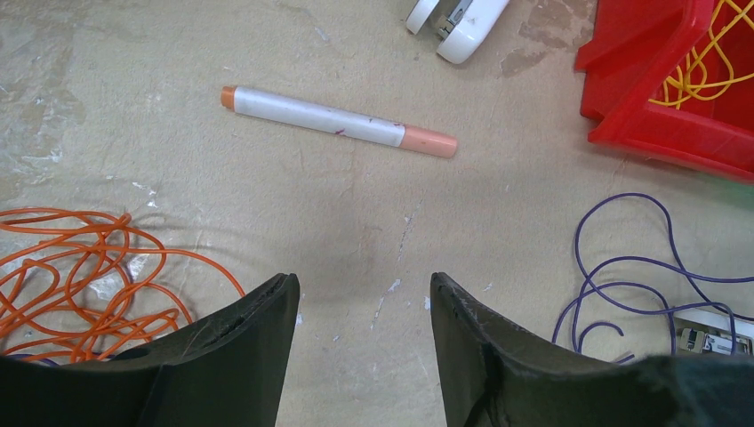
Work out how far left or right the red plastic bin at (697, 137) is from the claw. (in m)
Roughly 0.179 m to the right.
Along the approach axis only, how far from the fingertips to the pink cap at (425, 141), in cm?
8.6 cm ahead.
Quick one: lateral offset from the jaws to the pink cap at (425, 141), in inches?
My estimate is 1.2 in to the right.
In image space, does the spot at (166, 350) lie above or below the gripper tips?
The spot at (166, 350) appears below the gripper tips in the picture.
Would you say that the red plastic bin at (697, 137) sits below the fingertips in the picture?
No.
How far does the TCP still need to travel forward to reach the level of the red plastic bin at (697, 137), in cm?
About 8.8 cm.
